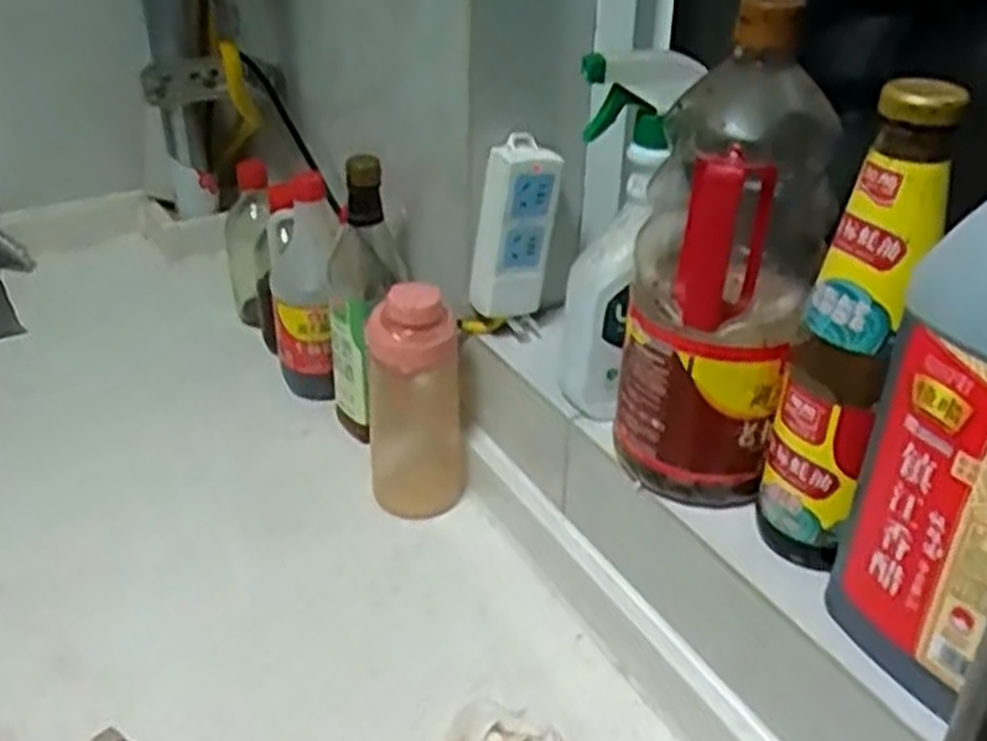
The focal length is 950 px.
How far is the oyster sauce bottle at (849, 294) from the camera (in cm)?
48.9
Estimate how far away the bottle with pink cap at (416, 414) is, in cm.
75.3
